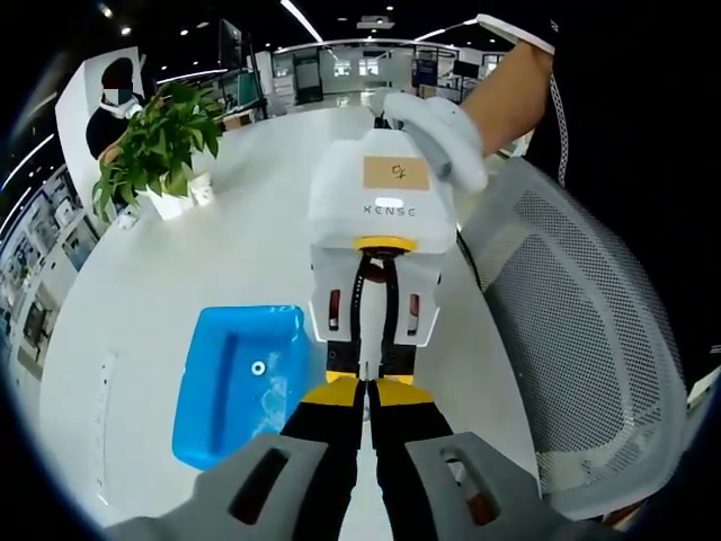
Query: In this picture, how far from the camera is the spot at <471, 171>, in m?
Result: ~0.087 m.
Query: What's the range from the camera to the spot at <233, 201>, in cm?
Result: ~47.5 cm.
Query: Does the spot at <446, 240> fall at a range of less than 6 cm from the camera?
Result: No.
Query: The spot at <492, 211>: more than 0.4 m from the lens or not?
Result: No.
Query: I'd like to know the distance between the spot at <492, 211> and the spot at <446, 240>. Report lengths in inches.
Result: ~10.6 in.
